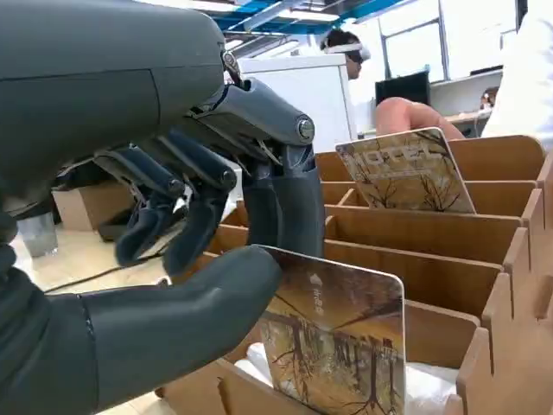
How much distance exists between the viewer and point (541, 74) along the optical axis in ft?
1.645

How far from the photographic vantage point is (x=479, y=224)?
17.0cm

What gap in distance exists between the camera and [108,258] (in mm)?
567

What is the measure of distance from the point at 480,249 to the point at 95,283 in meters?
0.449

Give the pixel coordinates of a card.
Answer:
[336, 346]

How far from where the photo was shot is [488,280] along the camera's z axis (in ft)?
0.499

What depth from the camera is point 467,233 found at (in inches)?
6.90

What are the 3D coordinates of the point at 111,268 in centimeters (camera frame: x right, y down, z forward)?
(-22.9, 8.5, 51.5)

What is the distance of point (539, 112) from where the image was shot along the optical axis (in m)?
0.503

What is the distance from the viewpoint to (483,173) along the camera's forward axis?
21.2cm

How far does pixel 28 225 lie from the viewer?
0.644 metres

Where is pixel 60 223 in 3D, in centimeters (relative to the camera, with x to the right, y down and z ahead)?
(-50.0, 3.7, 85.6)
